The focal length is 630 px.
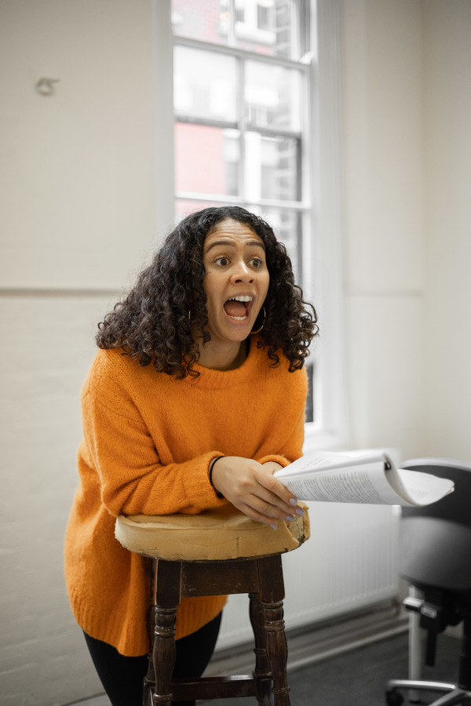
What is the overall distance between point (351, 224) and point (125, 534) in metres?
1.92

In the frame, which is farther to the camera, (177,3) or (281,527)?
(177,3)

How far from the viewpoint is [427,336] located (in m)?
2.89

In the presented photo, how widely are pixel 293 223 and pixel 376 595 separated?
1.63 meters

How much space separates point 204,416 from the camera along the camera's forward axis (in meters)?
1.35

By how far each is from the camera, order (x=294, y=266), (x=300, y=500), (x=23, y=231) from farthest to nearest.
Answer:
(x=294, y=266), (x=23, y=231), (x=300, y=500)

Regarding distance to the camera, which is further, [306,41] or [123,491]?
[306,41]

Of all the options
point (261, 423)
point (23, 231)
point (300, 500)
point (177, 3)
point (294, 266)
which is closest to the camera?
point (300, 500)

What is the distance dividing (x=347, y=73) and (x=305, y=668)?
244 centimetres

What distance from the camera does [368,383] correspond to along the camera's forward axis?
2740 millimetres

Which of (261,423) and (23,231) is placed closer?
(261,423)

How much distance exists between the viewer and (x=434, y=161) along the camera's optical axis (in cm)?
280

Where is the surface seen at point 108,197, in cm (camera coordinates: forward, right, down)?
(204, -41, -51)

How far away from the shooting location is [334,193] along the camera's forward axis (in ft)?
8.99

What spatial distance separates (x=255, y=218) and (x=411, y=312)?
166 cm

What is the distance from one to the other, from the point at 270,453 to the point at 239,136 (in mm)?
1570

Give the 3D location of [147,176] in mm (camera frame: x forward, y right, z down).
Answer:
(2121, -294, -593)

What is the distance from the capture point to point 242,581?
4.00 feet

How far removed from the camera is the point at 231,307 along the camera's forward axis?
1.34 m

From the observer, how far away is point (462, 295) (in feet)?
8.91

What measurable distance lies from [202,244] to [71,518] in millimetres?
728

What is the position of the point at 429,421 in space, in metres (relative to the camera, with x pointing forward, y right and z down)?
(2.91, 0.90, 0.32)

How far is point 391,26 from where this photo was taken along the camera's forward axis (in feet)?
8.89
